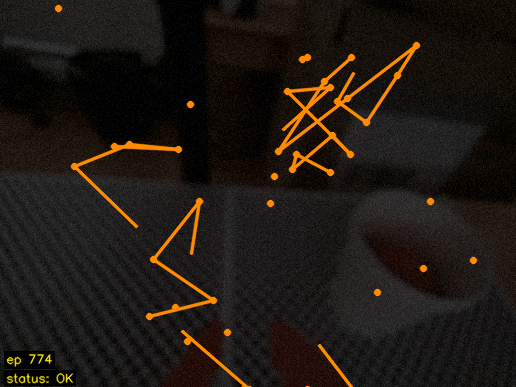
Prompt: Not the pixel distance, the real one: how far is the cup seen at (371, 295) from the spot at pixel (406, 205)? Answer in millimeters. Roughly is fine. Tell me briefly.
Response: Estimated: 75 millimetres.

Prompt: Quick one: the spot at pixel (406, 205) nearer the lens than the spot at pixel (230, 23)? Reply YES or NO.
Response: YES

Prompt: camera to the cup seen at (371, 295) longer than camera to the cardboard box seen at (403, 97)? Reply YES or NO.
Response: NO

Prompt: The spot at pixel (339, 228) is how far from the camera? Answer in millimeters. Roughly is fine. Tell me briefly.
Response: Depth: 326 millimetres.

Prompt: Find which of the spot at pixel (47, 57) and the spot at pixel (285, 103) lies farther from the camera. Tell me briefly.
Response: I think the spot at pixel (47, 57).

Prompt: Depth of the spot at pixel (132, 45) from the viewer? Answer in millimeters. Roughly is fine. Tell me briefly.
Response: Depth: 1311 millimetres.

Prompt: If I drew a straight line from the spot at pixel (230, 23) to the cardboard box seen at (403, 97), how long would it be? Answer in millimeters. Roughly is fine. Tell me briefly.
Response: Around 703 millimetres, point to point.

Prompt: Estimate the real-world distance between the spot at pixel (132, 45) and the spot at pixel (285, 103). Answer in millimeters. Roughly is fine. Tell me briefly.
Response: They're about 1091 millimetres apart.

